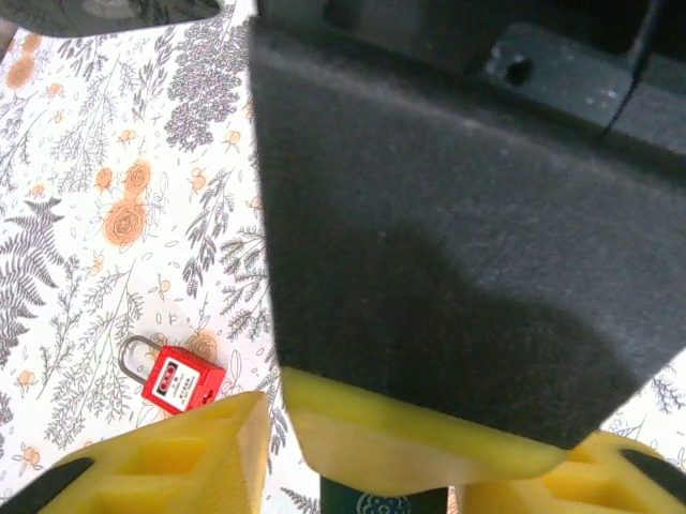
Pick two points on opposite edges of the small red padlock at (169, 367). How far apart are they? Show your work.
Actual size: about 4.1 cm
Opposite edges: (152, 402), (180, 346)
Apparent size = sqrt((180 - 152)^2 + (402 - 346)^2) = 63 px
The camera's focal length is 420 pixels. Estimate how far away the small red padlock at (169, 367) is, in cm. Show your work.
Distance from the camera = focal length * actual size / apparent size = 420 * 4.1 / 63 = 27.3 cm
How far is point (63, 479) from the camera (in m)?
0.06
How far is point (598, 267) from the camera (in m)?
0.04
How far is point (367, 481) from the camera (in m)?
0.07
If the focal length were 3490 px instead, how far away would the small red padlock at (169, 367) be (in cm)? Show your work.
Distance from the camera = focal length * actual size / apparent size = 3490 * 4.1 / 63 = 227.1 cm
